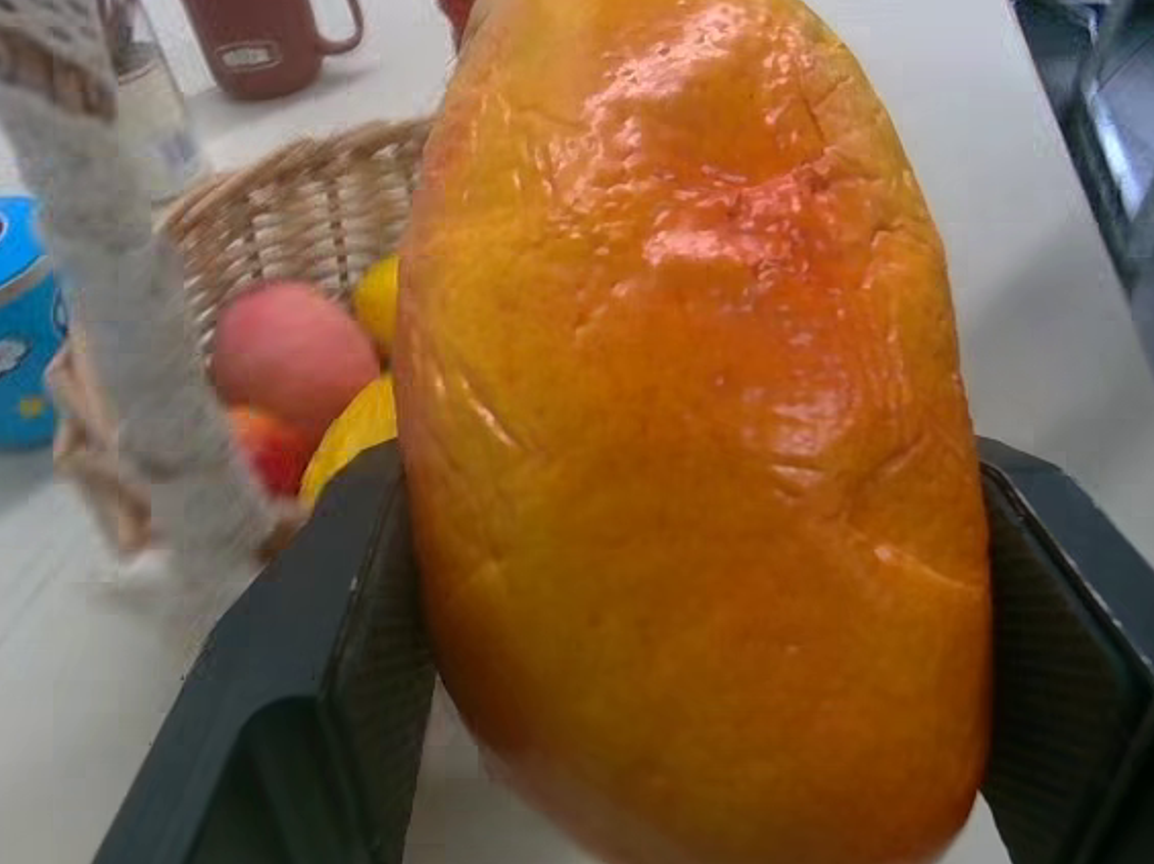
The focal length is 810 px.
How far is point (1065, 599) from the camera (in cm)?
6.3
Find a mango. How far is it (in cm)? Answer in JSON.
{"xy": [699, 405], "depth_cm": 6.3}
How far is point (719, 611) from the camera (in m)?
0.061
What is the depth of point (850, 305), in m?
0.068
